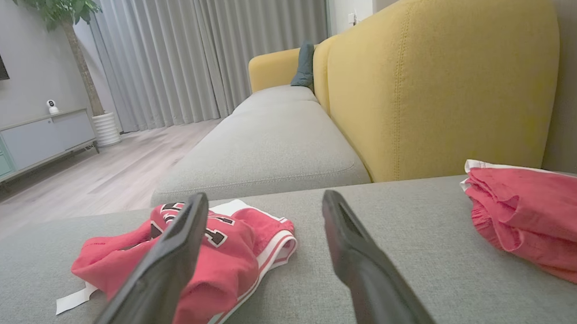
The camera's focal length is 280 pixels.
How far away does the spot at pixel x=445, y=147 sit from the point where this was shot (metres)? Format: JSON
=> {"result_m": 0.58}
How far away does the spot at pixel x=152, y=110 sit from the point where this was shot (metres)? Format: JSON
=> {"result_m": 3.86}
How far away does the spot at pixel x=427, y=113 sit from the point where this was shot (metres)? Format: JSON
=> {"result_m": 0.56}
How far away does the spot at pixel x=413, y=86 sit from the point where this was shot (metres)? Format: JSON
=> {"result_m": 0.55}
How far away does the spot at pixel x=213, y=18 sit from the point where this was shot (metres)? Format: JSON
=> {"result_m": 3.51}
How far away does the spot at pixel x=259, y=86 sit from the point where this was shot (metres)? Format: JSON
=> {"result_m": 2.90}
